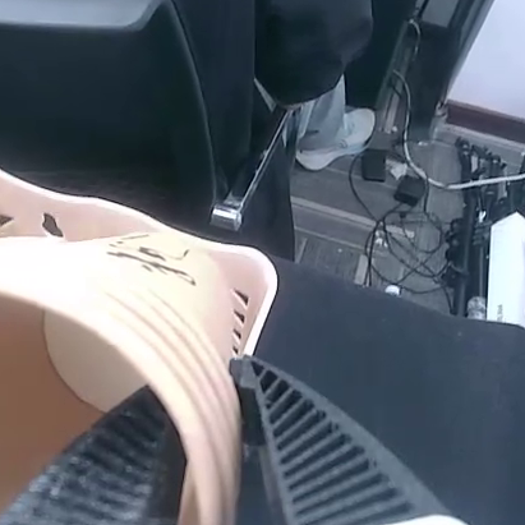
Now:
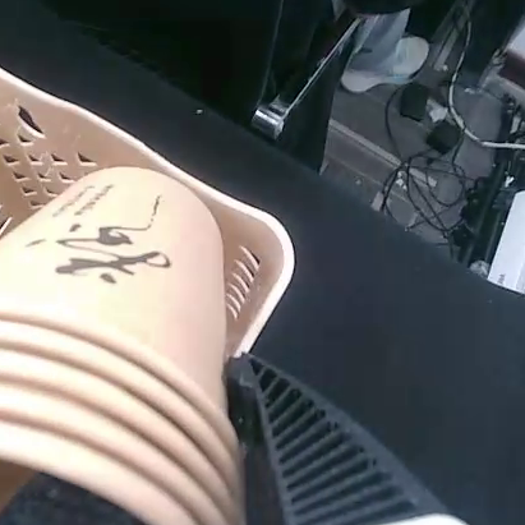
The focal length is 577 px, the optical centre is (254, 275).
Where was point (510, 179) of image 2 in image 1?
[482, 214]
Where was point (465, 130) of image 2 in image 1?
[429, 180]
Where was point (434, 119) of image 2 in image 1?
[397, 176]
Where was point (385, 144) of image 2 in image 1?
[356, 210]
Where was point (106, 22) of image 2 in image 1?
[62, 166]
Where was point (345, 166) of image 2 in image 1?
[324, 238]
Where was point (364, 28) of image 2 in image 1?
[302, 114]
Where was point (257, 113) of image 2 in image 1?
[214, 212]
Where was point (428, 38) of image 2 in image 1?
[372, 107]
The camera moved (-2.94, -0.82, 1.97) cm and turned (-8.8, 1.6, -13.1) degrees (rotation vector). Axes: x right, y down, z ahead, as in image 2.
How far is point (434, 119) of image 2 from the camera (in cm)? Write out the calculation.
In image 1: (397, 176)
Lens distortion: small
Without the rotation = (397, 176) rotated by (8.8, -1.6, 13.1) degrees = (414, 118)
Disparity in x = 414 - 434 = -20 px
Pixels from centre = 414 - 254 = 160 px
Depth = (focal length · move right - pixels from centre · move ahead) / disparity = (577 · (-2.94) - 160 · 1.97) / (-20) = (-1696.38 - 315.2) / (-20) = -2011.58 / (-20) = 100.6 cm
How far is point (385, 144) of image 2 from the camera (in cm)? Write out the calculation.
In image 1: (356, 210)
Lens distortion: small
Without the rotation = (356, 210) rotated by (8.8, -1.6, 13.1) degrees = (365, 143)
Disparity in x = 365 - 385 = -20 px
Pixels from centre = 365 - 254 = 111 px
Depth = (focal length · move right - pixels from centre · move ahead) / disparity = (577 · (-2.94) - 111 · 1.97) / (-20) = (-1696.38 - 218.67) / (-20) = -1915.05 / (-20) = 95.8 cm
